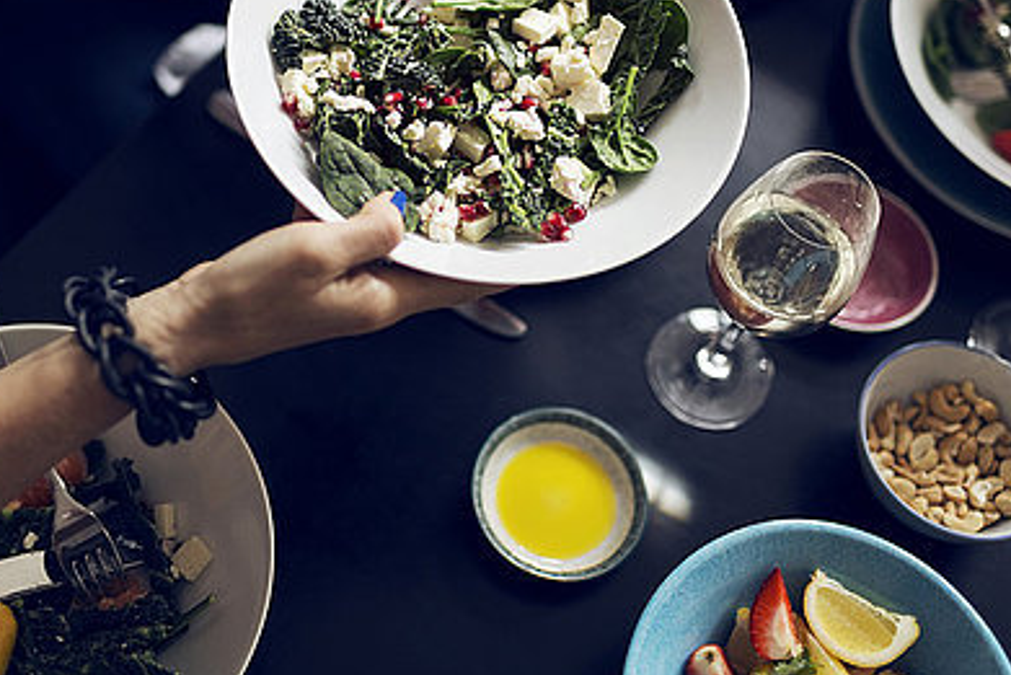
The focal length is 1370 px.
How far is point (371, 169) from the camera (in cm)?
66.8
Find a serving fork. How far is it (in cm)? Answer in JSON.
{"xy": [71, 513], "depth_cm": 67.1}
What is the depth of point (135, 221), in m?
0.791
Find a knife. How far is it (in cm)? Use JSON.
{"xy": [466, 311], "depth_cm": 77.0}
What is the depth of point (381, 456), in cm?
73.8
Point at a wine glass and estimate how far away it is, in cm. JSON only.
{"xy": [766, 285], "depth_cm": 70.8}
